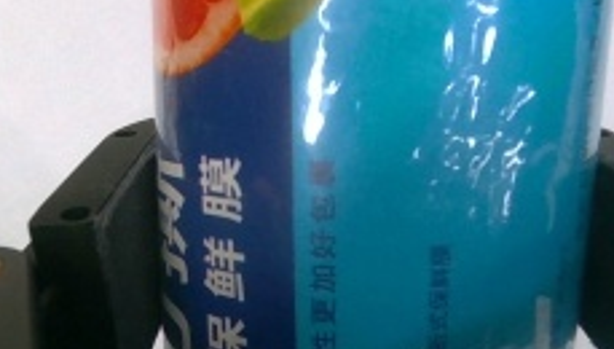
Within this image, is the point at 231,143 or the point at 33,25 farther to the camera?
the point at 33,25

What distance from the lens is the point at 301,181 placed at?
0.224ft

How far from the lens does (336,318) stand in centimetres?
6.9

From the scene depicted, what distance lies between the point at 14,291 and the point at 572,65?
7.4cm

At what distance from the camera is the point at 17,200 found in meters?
0.240

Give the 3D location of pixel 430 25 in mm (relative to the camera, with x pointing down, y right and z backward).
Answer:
(-17, 14, -66)

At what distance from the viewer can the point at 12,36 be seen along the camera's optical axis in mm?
244

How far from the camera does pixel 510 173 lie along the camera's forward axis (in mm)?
71

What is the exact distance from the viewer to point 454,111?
0.222 ft

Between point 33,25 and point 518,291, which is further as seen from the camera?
point 33,25

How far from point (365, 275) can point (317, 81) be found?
0.023 meters

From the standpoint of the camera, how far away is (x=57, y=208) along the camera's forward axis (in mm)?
80

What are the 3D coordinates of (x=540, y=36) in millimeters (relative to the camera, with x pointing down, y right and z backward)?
(-16, 28, -69)

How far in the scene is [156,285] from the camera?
0.306ft

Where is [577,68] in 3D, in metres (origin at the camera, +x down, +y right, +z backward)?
(-0.013, 0.034, -0.073)

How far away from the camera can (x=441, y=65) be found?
67mm

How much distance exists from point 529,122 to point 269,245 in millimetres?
35

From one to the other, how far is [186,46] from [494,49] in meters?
0.037

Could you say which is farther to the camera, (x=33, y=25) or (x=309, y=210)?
(x=33, y=25)

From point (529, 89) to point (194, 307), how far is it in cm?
5.1
